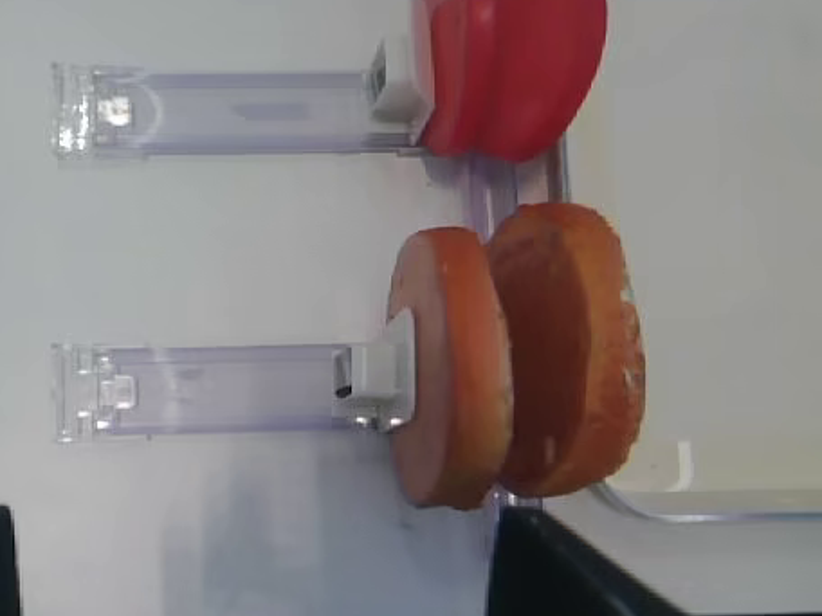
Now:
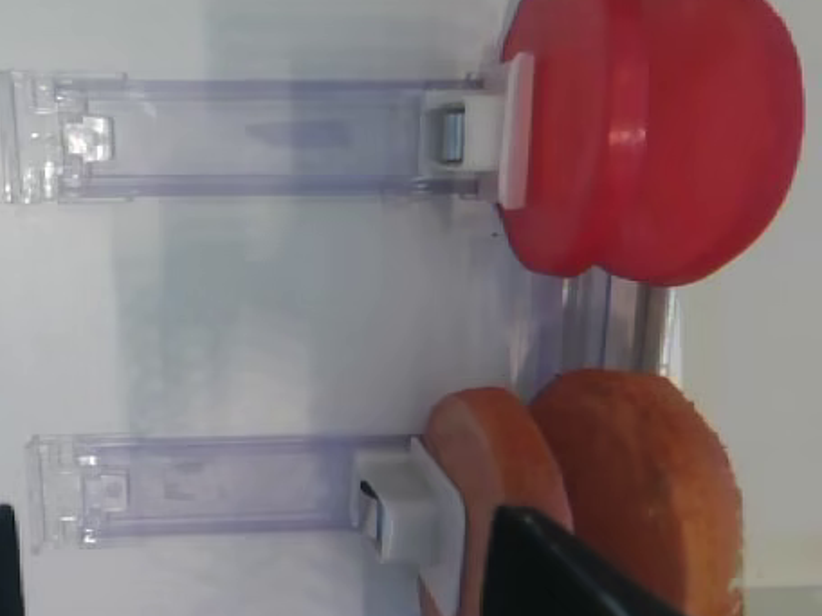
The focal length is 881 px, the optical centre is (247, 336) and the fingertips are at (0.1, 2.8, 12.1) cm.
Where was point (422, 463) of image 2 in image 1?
[386, 330]
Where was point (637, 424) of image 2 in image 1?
[546, 225]
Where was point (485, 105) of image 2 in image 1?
[396, 35]
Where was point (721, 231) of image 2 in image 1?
[567, 84]
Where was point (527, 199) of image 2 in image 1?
[436, 103]
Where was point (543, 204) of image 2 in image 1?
[446, 103]
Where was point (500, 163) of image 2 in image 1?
[412, 74]
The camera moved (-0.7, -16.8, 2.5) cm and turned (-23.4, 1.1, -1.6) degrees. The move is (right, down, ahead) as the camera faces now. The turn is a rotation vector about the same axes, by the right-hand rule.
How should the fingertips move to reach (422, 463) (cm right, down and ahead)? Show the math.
Match in image 1: (386, 330)
Lens distortion: small
Corrected for the turn = (386, 330) rotated by (23.4, -1.1, 1.6) degrees = (386, -47)
Parallax in y = -47 - 463 = -510 px
Pixels from centre = -47 - 336 = -383 px
Depth = (focal length · move down - pixels from centre · move ahead) / parallax = (881 · (-16.8) - (-383) · 2.5) / (-510) = (-14800.8 - (-957.5)) / (-510) = -13843.3 / (-510) = 27.1 cm
Right of the camera = (x - centre x) · depth / focal length = (422 - 247) · 27.1 / 881 = 5.4 cm
Down from the camera = (y - centre y) · depth / focal length = (463 - 336) · 27.1 / 881 = 3.9 cm
From the fingertips = (right, down, depth) - fingertips = (5.4, 3.9, 27.1) - (0.1, 2.8, 12.1) = (5.3, 1.1, 15.0) cm
Between the fingers? no
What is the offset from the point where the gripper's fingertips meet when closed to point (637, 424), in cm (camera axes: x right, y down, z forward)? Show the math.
Match in image 1: (546, 225)
Lens distortion: small
Corrected for the turn = (546, 225) rotated by (23.4, -1.1, 1.6) degrees = (579, -172)
Parallax in y = -172 - 424 = -596 px
Pixels from centre = -172 - 336 = -508 px
Depth = (focal length · move down - pixels from centre · move ahead) / parallax = (881 · (-16.8) - (-508) · 2.5) / (-596) = (-14800.8 - (-1270)) / (-596) = -13530.8 / (-596) = 22.7 cm
Right of the camera = (x - centre x) · depth / focal length = (637 - 247) · 22.7 / 881 = 10.0 cm
Down from the camera = (y - centre y) · depth / focal length = (424 - 336) · 22.7 / 881 = 2.3 cm
From the fingertips = (right, down, depth) - fingertips = (10.0, 2.3, 22.7) - (0.1, 2.8, 12.1) = (9.9, -0.5, 10.6) cm
Between the fingers? no
